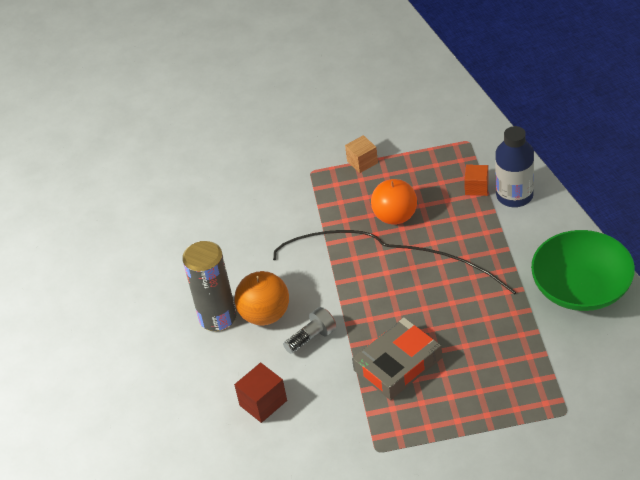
The bowl @ (582, 270) is at a depth of 1.86 m.
Judging by eye, the block @ (260, 392) is 1.72 m from the camera.
The z-distance from the camera to the box @ (397, 358) is 1.76 m.
Comparing pixel (588, 330) and pixel (268, 107), the smaller distance from the camera belongs to pixel (588, 330).
Of pixel (364, 375) and pixel (175, 201), the one with the larger depth is pixel (175, 201).
